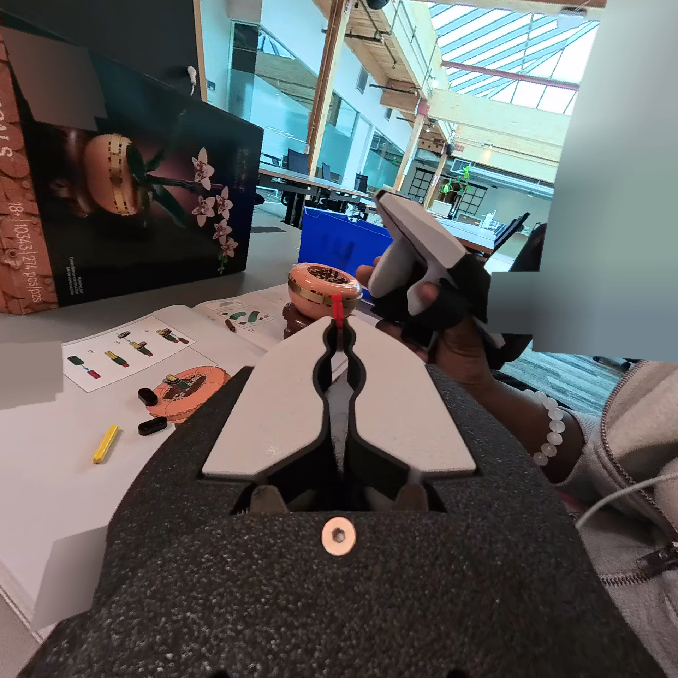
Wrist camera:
What's the camera's distance to the spot at (301, 191)? Reply in plain English.
Somewhere near 2.8 m.
How far is the spot at (317, 2) from the spot at (660, 397)? Reply in plain English.
That's roughly 6.3 m.
I'm trying to tell which is farther from the camera, the spot at (217, 175) or the spot at (59, 280). Reply in plain English.
The spot at (217, 175) is farther.
Kindly provide the distance between the spot at (518, 33) and the spot at (59, 280). Reply in plain English.
Estimated: 6.7 m.
I want to know how far the spot at (317, 2) is from the camera. Reply in plain English.
The spot at (317, 2) sits about 4.1 m away.
